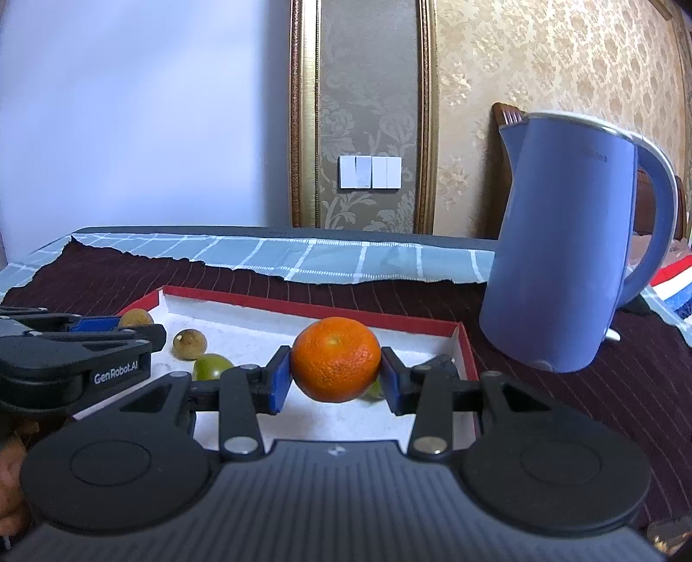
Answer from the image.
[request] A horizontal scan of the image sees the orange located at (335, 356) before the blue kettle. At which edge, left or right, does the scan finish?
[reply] right
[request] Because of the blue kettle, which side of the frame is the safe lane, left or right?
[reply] left
